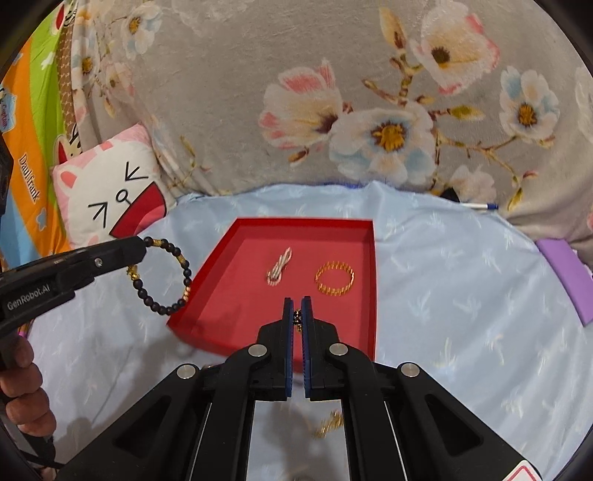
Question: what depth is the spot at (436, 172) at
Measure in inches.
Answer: 16in

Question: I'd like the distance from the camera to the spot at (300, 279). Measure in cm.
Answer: 34cm

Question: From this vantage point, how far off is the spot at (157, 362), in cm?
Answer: 24cm

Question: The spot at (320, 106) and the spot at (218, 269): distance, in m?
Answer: 0.35m

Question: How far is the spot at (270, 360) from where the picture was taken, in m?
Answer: 0.08m

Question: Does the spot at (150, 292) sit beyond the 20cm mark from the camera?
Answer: yep

